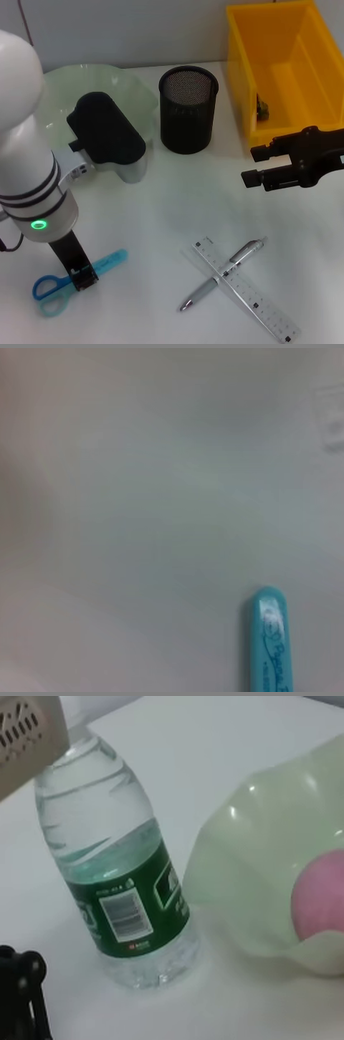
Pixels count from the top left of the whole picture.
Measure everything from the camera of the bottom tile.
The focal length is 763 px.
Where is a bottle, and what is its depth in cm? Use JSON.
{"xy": [113, 878], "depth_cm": 40.1}
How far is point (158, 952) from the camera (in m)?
0.428
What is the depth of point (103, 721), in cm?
85.4
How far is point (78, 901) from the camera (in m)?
0.420
